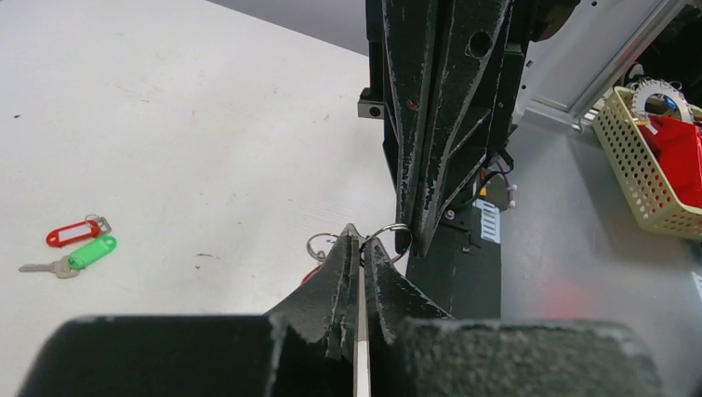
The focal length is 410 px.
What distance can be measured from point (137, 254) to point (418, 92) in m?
0.40

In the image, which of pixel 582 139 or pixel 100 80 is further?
pixel 582 139

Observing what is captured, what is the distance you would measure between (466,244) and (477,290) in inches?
2.67

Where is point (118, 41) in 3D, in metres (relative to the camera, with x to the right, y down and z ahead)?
(-0.363, -0.245, 0.638)

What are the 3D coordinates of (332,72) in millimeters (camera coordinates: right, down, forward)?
(-32, -219, 706)

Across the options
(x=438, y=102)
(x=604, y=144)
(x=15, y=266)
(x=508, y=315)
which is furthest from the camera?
(x=604, y=144)

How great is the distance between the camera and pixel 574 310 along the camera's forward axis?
524mm

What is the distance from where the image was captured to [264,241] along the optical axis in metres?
0.49

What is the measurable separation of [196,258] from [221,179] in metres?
0.11

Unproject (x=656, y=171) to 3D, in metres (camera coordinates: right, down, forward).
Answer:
(0.487, -0.043, 0.615)

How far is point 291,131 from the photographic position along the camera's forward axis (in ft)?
1.97

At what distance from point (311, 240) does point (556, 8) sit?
0.35 metres

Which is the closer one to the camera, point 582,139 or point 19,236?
point 19,236

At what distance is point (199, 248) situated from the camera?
0.46 m

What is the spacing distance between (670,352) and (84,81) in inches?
34.81

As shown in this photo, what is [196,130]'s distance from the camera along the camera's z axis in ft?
1.85

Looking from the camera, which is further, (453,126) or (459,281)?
(459,281)

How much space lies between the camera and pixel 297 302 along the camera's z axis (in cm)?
8.6

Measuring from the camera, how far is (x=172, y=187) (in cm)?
50.4

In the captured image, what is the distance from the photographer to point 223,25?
72.2 cm

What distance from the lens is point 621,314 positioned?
0.54 m

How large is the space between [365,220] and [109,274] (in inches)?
11.62

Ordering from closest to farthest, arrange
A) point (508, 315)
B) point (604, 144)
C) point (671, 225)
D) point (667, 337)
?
point (508, 315)
point (667, 337)
point (671, 225)
point (604, 144)
